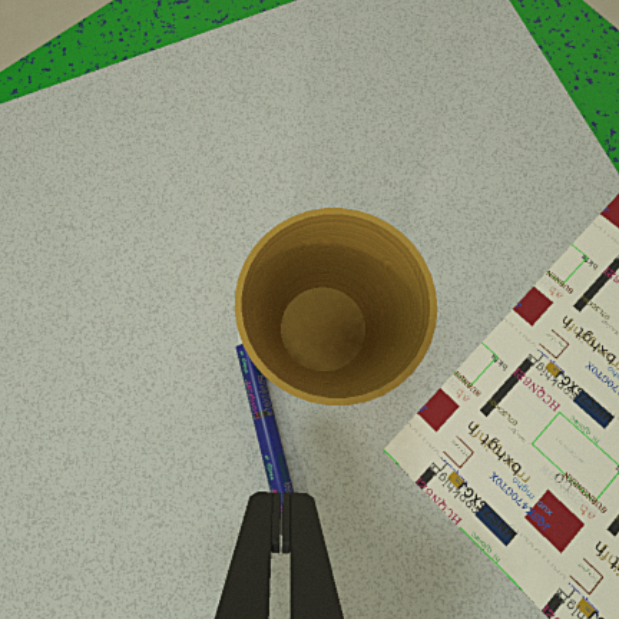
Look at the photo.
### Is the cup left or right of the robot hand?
The cup is positioned to the gripper's right.

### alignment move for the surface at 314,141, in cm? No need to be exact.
Centering the claw on the surface at 314,141 means moving it 2 cm right and 7 cm up.

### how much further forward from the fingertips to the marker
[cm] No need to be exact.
Projected onto the approach axis, the distance from the fingertips to the marker comes to 10 cm.

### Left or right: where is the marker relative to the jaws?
In this image, the marker sits on the gripper's left.

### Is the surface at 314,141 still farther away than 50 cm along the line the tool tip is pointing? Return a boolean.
false

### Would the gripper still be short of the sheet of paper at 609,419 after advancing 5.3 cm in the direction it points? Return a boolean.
true

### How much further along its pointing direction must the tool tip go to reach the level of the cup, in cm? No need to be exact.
In the gripper's forward direction, the gap from the tips to the cup measures 15 cm.

